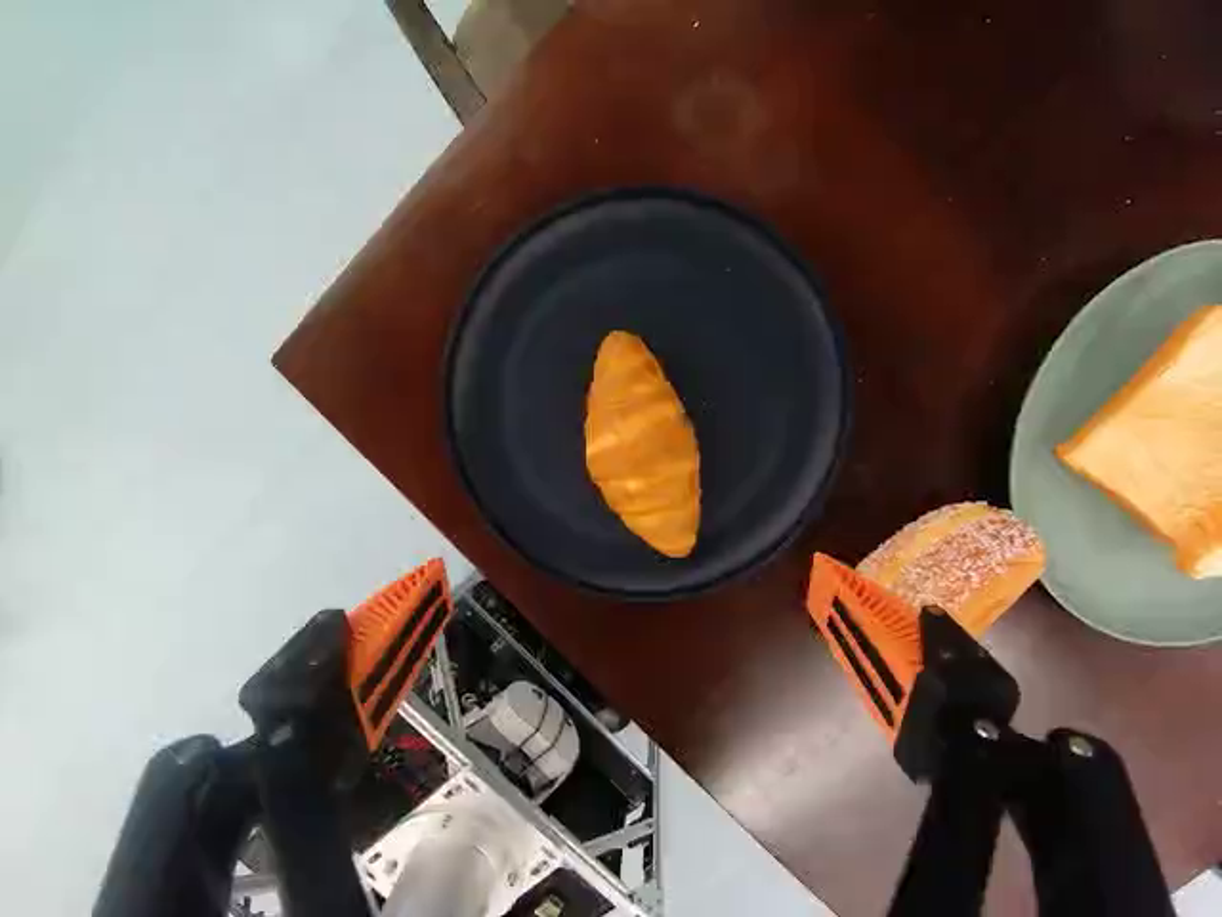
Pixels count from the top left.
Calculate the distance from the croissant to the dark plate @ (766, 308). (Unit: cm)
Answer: 11.7 cm
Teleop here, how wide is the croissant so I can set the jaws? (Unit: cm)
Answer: 6.7 cm
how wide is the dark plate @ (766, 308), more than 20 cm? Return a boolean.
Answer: true
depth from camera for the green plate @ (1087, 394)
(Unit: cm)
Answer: 28.0 cm
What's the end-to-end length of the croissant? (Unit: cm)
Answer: 12.2 cm
